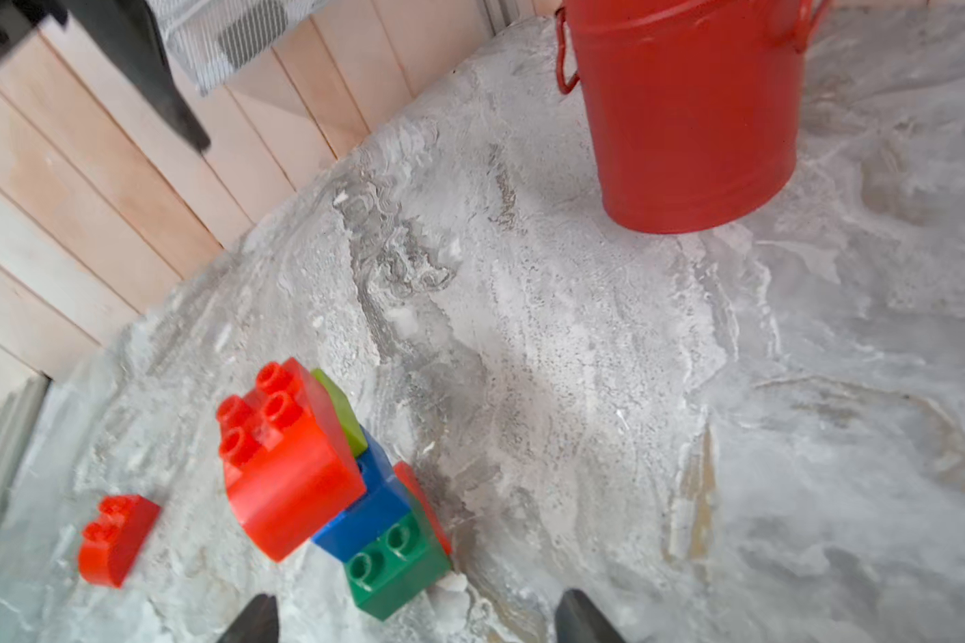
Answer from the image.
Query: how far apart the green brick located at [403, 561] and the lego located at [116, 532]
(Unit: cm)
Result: I'd say 23.0 cm.
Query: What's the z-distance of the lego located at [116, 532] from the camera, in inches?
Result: The depth is 11.3 in.
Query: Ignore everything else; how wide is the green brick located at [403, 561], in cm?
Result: Maybe 2.3 cm.
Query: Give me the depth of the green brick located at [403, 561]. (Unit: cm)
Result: Its depth is about 15.7 cm.
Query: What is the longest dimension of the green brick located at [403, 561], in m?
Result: My estimate is 0.034 m.
